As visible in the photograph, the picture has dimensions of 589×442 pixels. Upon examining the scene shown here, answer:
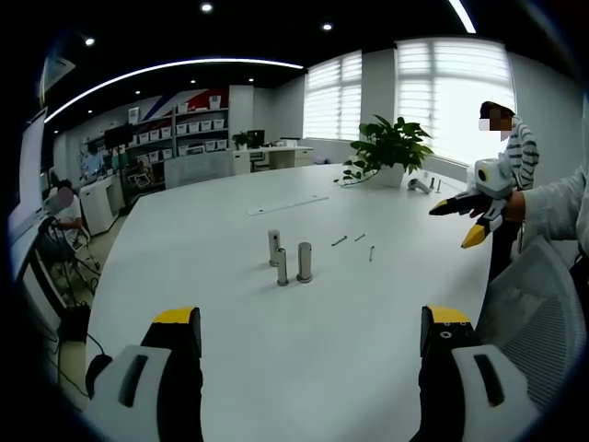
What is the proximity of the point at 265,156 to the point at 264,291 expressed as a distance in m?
4.318

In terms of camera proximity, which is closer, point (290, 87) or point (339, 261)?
point (339, 261)

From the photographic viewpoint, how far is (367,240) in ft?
1.405

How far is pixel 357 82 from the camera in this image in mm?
2612

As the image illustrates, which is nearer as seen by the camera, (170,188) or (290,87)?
(170,188)

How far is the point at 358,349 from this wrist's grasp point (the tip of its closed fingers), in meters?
0.131

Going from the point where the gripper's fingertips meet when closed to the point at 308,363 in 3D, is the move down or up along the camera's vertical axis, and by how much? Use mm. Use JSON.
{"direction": "down", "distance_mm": 96}

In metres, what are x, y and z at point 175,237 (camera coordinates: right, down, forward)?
(-0.336, 0.031, 0.410)

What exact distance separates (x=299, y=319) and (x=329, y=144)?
3722 mm

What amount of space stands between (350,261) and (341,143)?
334.7cm

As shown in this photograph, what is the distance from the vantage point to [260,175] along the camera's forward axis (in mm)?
1046

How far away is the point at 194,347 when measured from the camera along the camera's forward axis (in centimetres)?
7.0

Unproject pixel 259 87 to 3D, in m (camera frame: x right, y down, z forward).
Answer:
(-1.411, -4.038, 4.571)

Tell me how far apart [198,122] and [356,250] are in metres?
5.374

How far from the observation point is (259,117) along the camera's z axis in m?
4.867

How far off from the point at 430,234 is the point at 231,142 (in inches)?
209.63

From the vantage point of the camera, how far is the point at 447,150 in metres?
1.800

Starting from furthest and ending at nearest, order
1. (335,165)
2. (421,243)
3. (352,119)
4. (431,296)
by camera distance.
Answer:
(352,119)
(335,165)
(421,243)
(431,296)

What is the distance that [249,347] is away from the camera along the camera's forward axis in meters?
0.191

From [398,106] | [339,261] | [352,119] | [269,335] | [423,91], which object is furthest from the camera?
[352,119]

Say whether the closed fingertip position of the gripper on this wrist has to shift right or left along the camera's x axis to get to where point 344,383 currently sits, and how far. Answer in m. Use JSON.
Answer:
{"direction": "right", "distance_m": 0.035}

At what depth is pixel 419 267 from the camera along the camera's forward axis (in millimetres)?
333

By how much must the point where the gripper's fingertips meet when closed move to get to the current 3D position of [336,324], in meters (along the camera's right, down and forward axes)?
(0.034, 0.072, 0.114)

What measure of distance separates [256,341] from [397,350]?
0.569ft

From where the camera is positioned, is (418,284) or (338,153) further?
(338,153)

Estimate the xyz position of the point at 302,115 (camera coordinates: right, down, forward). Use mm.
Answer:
(-128, -2530, 3994)

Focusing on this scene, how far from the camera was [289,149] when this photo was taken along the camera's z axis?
324.8 centimetres
